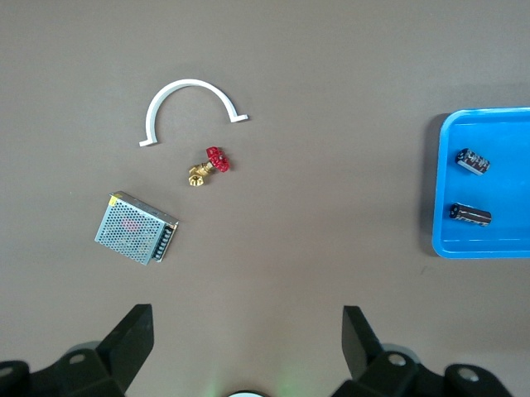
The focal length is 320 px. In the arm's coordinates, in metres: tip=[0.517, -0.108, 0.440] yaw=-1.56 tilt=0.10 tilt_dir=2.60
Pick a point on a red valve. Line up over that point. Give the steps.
Red valve: pixel (218, 159)
Going straight down, the gripper lands at: (274, 193)
Gap right in the image ≈ -0.095 m
Gap up in the image ≈ 0.068 m
Image right, in the arm's axes = (cos(yaw), sin(yaw)) = (cos(-1.56), sin(-1.56)) = (0.011, -1.000)
Image up, in the arm's axes = (-sin(yaw), cos(yaw)) = (1.000, 0.011)
Move = gap right × image right + gap up × image up = -0.095 × (0.011, -1.000) + 0.068 × (1.000, 0.011) = (0.067, 0.096) m
Target = tip + move = (0.517, -0.108) + (0.067, 0.096) = (0.584, -0.012) m
Length of the move = √(0.067² + 0.096²) = 0.117 m
Lined up to begin with (within 0.02 m)? 0.117 ≥ 0.02, so no
